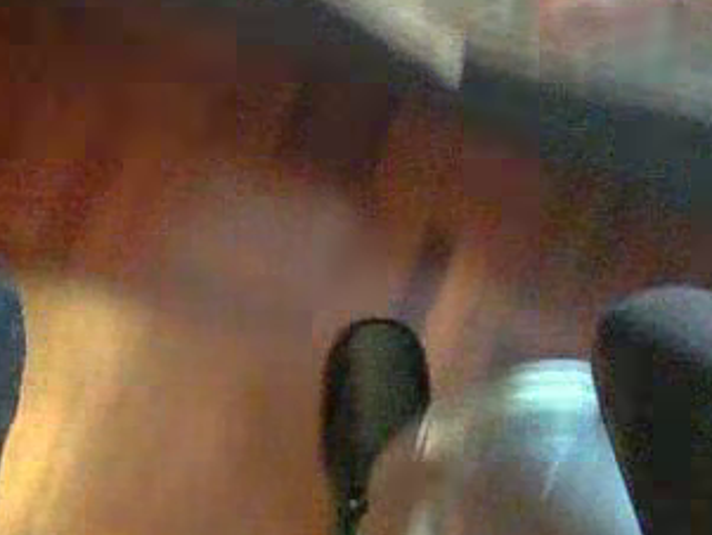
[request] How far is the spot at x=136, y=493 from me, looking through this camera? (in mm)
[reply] 639mm.
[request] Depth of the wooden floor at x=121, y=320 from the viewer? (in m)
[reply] 0.648m.
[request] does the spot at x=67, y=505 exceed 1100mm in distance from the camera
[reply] No.
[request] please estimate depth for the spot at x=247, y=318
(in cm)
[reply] 65.5cm.
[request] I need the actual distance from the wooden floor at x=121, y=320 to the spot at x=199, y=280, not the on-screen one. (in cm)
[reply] 6.1cm.
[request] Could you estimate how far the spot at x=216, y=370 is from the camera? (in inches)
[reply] 25.6in.
